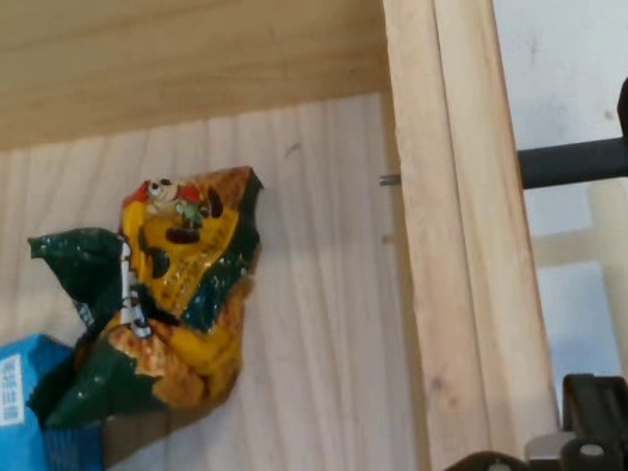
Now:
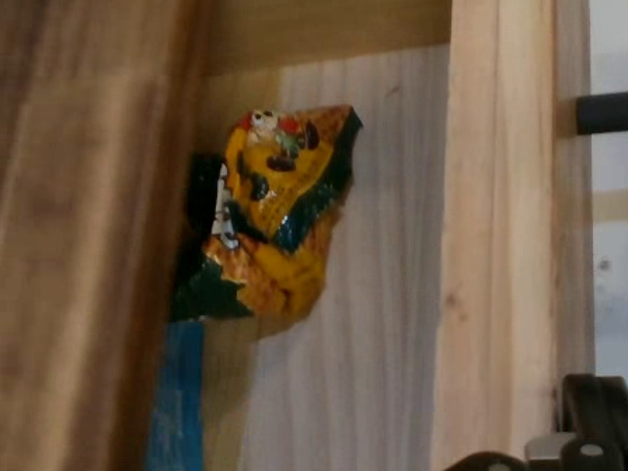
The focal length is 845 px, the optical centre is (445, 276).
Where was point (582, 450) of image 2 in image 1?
on the gripper
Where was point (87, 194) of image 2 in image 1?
out of view
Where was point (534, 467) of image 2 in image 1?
on the gripper
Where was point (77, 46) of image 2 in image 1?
out of view
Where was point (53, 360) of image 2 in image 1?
out of view
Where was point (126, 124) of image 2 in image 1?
out of view
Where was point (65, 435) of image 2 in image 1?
out of view
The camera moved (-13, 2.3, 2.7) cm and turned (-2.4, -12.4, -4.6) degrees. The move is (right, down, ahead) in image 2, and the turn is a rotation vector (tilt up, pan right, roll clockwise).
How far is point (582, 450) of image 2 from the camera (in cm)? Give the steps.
In image 1: it moves with the camera, so can't triangulate
Depth ≈ 13.5 cm
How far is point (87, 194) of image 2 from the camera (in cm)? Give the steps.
In image 1: out of view, so can't triangulate
Depth ≈ 23.7 cm
